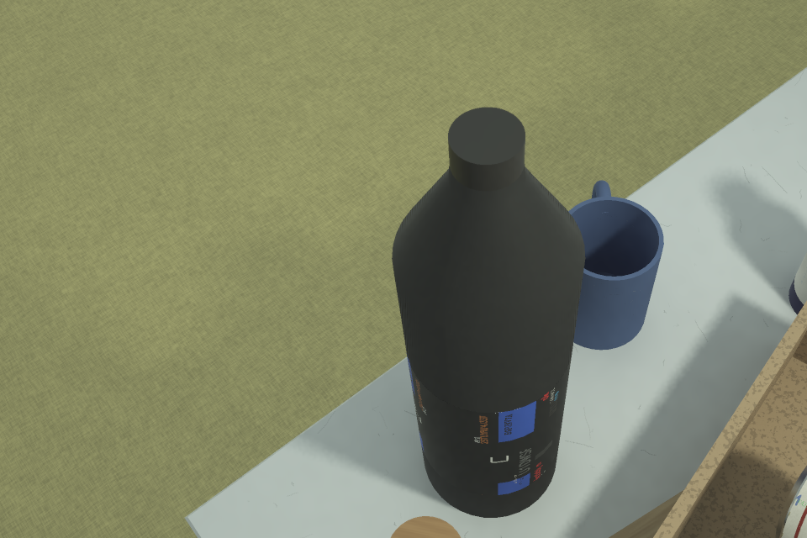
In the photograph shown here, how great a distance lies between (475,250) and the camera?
383mm

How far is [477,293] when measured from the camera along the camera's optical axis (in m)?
0.392

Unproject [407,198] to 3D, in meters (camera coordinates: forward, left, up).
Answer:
(1.511, -0.006, 0.114)

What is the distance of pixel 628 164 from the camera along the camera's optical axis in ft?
4.967

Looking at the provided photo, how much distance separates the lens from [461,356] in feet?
1.379

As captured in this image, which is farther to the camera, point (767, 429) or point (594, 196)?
point (594, 196)

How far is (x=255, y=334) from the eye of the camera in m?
1.389

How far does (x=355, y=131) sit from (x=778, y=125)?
94.0 centimetres

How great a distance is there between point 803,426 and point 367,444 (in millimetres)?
286

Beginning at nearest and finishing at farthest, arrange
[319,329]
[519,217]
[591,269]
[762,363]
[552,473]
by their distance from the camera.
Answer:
1. [519,217]
2. [552,473]
3. [762,363]
4. [591,269]
5. [319,329]

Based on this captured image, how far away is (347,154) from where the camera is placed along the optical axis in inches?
62.01

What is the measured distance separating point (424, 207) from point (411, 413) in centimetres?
26.6

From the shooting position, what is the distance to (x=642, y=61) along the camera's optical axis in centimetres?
164.1

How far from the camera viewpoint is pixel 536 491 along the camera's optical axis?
58.1 centimetres

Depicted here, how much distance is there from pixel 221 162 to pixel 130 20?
1.440ft

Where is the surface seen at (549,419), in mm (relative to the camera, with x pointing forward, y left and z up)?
(500, -78, -81)

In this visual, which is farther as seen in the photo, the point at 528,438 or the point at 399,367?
the point at 399,367
